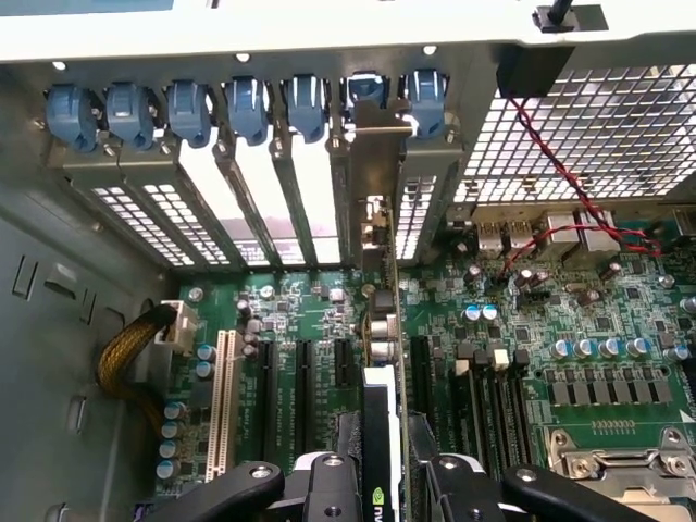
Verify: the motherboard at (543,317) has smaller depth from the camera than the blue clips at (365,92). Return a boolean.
False
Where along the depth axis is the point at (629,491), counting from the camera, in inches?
The depth is 7.9 inches.
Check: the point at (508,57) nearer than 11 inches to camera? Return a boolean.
True
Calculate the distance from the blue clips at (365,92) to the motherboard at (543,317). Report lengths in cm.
Somewhere around 16.5 centimetres.
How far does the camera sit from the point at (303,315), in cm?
The camera is 24.3 centimetres from the point at (303,315).
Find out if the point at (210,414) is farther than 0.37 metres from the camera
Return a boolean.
False
